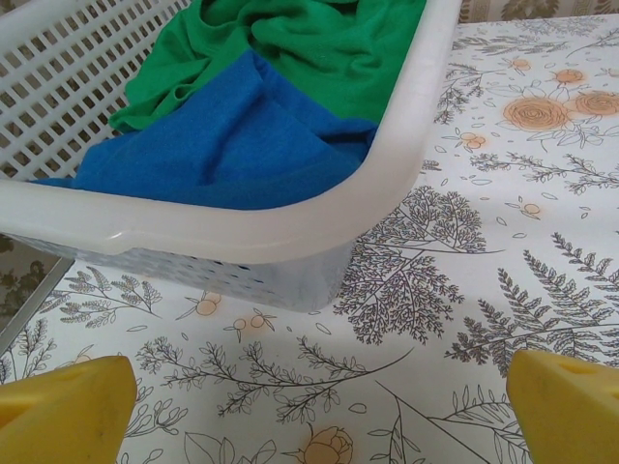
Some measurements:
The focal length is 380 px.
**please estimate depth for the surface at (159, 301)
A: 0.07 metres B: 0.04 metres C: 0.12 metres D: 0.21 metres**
D

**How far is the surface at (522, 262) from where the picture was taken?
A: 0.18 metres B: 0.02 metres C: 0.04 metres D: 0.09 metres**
A

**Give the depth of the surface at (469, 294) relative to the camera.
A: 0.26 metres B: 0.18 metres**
B

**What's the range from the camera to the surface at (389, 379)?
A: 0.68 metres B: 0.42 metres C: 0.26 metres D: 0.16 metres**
D

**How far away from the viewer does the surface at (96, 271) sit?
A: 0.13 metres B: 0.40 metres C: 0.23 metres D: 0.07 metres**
C

